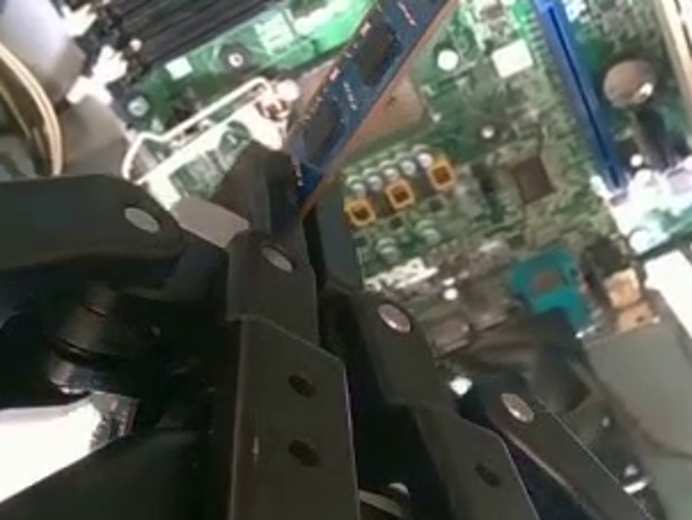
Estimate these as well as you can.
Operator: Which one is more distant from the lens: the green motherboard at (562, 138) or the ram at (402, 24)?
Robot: green motherboard
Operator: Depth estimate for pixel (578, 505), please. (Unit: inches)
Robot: 4.1
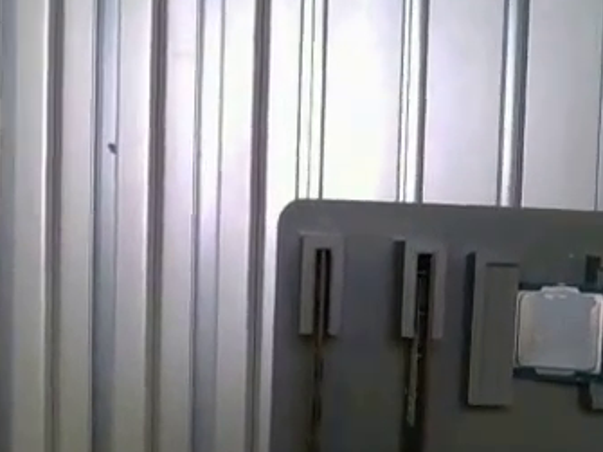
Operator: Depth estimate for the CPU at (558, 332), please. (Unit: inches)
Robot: 10.4
